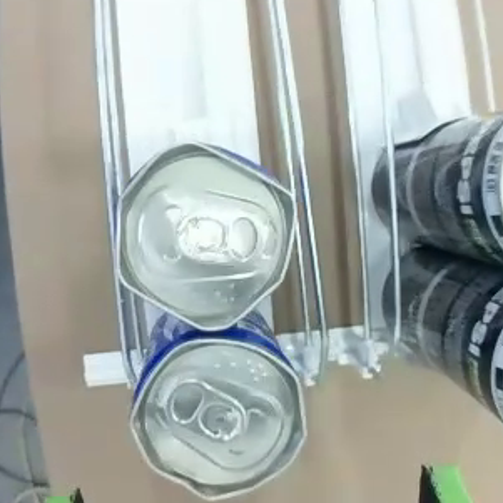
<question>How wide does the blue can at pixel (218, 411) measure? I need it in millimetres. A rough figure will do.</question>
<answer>51</answer>
